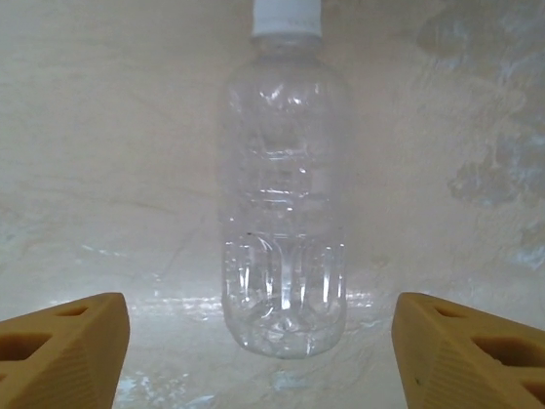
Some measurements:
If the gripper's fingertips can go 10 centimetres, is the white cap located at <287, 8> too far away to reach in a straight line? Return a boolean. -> True
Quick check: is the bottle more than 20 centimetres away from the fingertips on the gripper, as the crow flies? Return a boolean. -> False
